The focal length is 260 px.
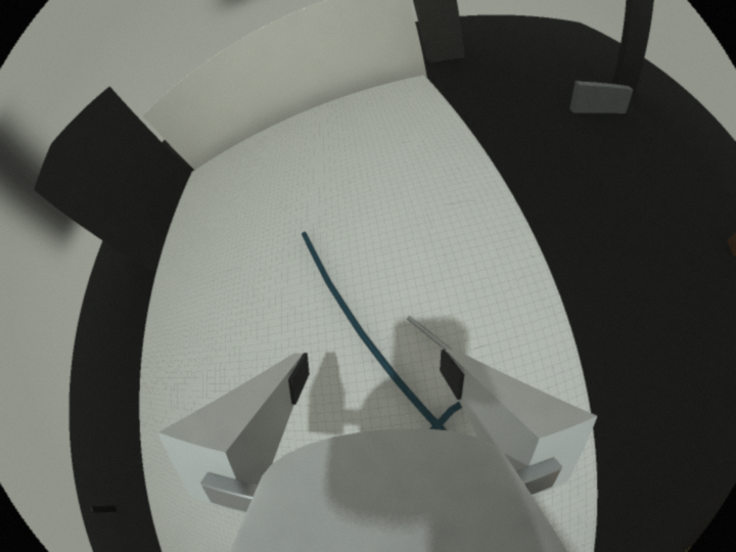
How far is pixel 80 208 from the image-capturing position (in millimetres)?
843

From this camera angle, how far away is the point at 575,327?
0.705 meters

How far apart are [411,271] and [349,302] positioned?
0.064m

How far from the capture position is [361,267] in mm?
254

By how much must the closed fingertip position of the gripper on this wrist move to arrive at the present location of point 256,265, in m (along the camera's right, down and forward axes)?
(-0.140, -0.066, 0.145)

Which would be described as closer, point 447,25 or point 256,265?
point 256,265

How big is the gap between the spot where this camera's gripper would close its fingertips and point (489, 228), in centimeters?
17.0

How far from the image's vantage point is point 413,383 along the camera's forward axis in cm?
19.6

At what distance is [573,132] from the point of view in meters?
1.029

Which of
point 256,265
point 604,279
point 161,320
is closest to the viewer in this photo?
point 256,265

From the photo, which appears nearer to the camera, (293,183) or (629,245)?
(293,183)

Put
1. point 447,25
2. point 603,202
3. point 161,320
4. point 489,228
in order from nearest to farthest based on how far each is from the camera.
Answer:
point 489,228, point 161,320, point 603,202, point 447,25

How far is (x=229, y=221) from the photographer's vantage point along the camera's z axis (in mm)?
355

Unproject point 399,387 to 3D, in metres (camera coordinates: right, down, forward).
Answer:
(0.025, 0.089, 0.194)

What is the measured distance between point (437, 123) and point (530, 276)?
250 mm

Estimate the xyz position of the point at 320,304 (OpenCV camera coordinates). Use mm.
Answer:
(-46, 27, 250)

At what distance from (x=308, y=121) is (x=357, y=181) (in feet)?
0.741

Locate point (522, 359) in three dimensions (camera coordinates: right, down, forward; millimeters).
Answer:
(124, 66, 177)

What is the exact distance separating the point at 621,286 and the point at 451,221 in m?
1.009

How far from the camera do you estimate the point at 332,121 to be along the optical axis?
1.287 feet

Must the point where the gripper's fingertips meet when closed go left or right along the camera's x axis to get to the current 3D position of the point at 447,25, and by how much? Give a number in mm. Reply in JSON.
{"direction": "right", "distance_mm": 646}

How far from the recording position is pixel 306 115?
43.4 centimetres

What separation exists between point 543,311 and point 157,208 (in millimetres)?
1861

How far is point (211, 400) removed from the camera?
239mm

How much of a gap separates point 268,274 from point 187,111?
45.4 cm

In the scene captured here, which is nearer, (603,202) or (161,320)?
(161,320)
